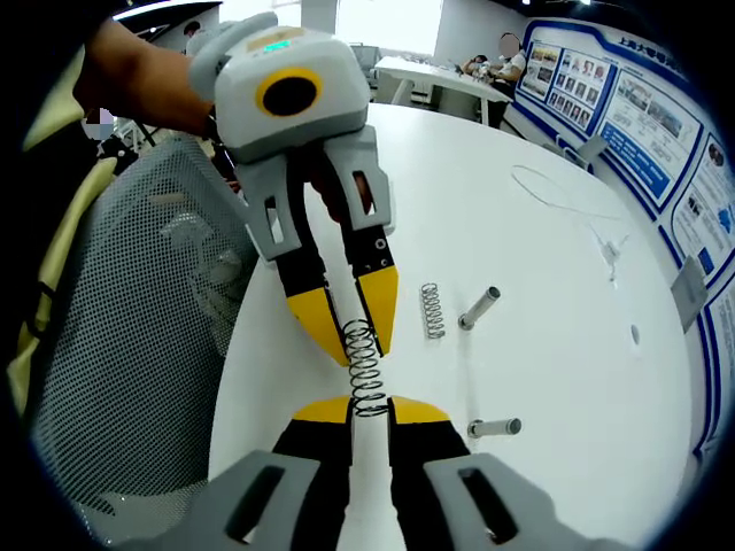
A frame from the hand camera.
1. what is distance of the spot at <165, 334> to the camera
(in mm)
~149 millimetres
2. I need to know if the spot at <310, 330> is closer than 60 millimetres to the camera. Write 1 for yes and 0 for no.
0
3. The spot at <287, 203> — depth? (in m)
~0.119 metres
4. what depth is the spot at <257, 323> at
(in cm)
~20.4 centimetres
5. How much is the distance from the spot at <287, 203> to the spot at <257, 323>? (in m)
~0.130 metres
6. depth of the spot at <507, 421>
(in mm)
~124 millimetres
